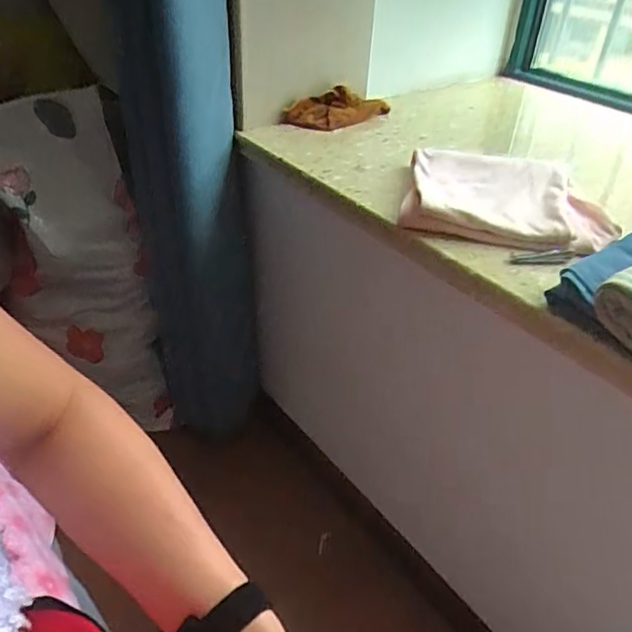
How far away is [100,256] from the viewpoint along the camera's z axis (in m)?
1.05

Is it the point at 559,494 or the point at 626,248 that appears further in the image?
the point at 559,494

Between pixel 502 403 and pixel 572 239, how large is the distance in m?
0.28

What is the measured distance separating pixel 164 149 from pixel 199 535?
74.8cm

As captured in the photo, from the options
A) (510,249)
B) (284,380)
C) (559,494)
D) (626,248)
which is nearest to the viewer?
(626,248)

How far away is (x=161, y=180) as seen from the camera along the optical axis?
1006 millimetres

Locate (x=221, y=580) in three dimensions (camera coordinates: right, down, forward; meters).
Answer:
(-0.060, 0.167, 0.362)

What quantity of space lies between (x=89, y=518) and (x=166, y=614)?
79mm

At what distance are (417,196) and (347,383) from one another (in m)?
0.49

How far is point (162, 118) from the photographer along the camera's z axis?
0.92 m

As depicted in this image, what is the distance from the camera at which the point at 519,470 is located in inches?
34.87

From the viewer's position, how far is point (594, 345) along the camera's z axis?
57.9cm

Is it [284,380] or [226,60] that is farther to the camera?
[284,380]

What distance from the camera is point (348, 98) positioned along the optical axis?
989mm

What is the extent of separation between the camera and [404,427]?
3.460 ft

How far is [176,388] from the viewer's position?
1258 mm

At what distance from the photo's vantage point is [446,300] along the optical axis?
0.76m

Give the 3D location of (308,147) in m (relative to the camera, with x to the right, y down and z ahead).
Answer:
(-0.013, -0.278, 0.943)

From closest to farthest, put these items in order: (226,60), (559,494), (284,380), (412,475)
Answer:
(559,494)
(226,60)
(412,475)
(284,380)

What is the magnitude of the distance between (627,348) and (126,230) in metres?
0.84

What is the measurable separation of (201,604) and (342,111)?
83.4cm

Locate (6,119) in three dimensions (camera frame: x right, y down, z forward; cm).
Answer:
(-50.8, -32.3, 93.8)
